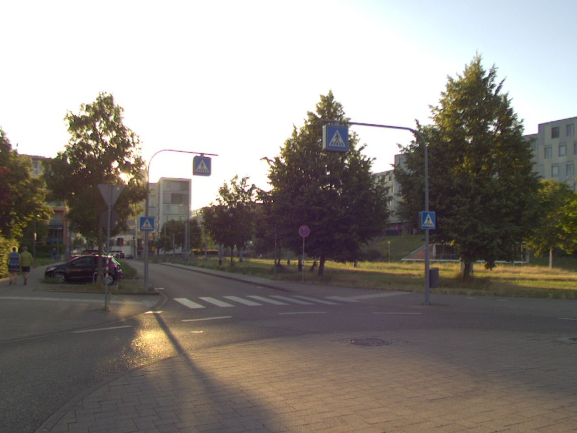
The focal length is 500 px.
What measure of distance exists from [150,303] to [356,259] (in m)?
14.7

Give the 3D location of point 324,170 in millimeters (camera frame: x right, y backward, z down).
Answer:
(2028, -28714, -2502)

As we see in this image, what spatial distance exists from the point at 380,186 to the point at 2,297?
67.6 feet

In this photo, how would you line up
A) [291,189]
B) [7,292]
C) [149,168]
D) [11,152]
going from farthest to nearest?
1. [11,152]
2. [291,189]
3. [149,168]
4. [7,292]

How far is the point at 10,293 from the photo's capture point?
18.7 metres

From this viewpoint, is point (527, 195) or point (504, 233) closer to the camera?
point (504, 233)

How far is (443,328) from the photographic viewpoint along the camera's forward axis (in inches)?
451

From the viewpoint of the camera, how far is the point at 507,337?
9645 millimetres

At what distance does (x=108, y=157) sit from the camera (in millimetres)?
21610

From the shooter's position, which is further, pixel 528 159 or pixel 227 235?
pixel 227 235

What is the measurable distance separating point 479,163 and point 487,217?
245 cm

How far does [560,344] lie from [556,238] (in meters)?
53.0

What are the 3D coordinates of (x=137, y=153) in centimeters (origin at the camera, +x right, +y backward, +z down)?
(-662, -2182, -264)

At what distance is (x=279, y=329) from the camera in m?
11.5

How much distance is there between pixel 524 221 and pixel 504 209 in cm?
110

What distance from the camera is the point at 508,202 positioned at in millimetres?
21659

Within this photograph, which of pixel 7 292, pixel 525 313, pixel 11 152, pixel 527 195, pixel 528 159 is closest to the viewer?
pixel 525 313

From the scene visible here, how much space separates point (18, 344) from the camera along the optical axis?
379 inches

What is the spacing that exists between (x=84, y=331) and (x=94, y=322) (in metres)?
1.44

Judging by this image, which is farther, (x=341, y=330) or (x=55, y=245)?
(x=55, y=245)

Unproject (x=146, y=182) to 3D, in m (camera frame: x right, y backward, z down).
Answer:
(-6.02, -21.13, -1.40)

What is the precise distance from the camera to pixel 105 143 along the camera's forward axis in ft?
71.5

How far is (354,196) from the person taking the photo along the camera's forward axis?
2877cm
